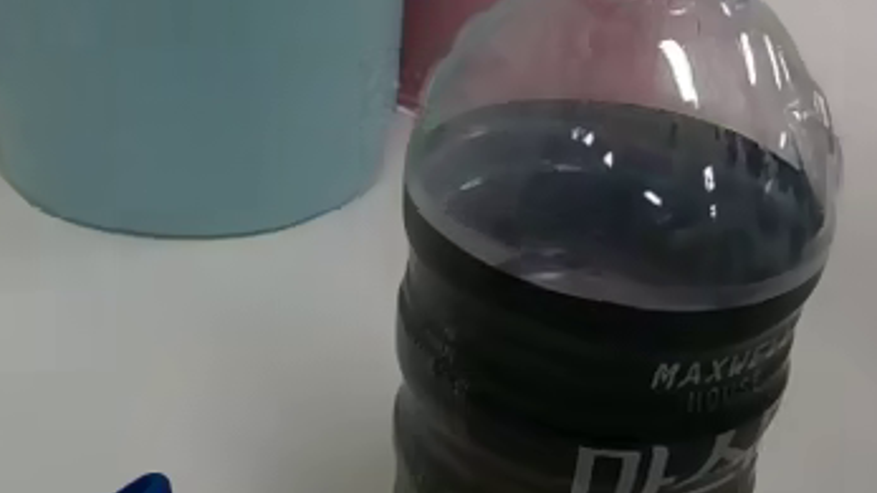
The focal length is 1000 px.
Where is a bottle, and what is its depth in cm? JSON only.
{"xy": [617, 223], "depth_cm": 13.3}
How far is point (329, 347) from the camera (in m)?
0.307
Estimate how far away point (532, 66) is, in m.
0.140
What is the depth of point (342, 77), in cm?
34.8
